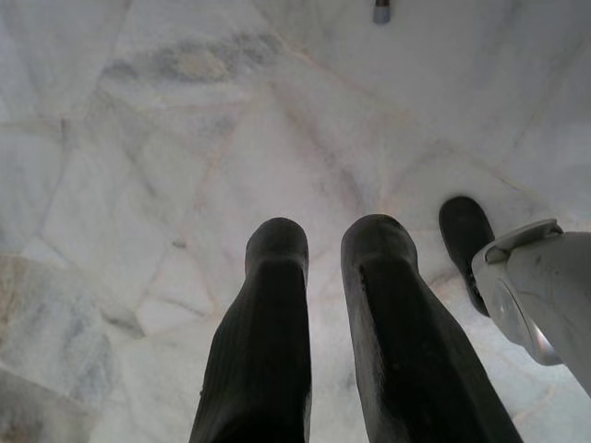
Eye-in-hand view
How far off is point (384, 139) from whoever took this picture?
598 millimeters
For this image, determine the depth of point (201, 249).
719 millimeters
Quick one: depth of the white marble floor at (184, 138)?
702 millimeters
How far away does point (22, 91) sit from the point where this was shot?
823 millimeters
